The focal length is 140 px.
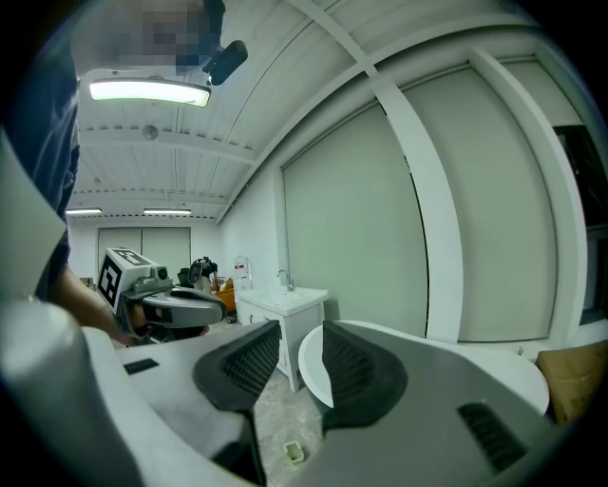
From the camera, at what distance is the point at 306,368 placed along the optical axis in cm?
51.0

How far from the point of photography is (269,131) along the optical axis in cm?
149.3

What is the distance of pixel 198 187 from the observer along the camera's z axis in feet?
7.563

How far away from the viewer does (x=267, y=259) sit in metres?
1.883

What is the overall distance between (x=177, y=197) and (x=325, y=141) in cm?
296.1

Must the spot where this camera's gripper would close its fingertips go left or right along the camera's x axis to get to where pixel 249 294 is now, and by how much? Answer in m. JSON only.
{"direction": "left", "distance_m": 0.561}

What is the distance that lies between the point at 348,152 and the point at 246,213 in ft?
6.350

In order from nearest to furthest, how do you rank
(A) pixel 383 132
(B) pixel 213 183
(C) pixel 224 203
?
(A) pixel 383 132 → (B) pixel 213 183 → (C) pixel 224 203

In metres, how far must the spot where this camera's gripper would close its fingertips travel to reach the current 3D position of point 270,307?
1.011

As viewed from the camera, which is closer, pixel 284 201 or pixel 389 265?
pixel 389 265

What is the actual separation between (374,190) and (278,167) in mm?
1401

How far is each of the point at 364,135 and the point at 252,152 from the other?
1.499m

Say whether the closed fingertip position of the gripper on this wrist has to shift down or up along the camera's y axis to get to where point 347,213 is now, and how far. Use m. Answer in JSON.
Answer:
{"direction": "up", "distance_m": 0.335}

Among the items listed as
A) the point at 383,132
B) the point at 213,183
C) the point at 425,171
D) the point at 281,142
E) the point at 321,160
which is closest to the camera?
the point at 425,171

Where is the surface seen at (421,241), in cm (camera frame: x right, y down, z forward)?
(77.8, -3.2, 80.0)

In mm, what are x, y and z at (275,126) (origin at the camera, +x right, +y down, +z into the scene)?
(-362, -1450, 1432)

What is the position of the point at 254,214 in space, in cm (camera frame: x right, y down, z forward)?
(-80.8, -50.1, 218.4)

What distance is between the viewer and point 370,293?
105.1 cm

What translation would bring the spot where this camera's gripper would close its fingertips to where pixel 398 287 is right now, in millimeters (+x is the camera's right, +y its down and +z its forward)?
(685, 249, 799)

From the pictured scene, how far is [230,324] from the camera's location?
2.140m

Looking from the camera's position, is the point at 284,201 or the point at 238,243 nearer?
the point at 284,201

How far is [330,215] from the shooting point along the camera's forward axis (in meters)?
1.337

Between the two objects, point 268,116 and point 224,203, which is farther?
point 224,203

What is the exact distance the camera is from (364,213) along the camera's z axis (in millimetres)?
1093

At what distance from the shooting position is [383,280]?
986 mm

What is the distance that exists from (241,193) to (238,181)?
0.315 meters

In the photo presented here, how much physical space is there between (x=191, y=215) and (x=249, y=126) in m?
3.431
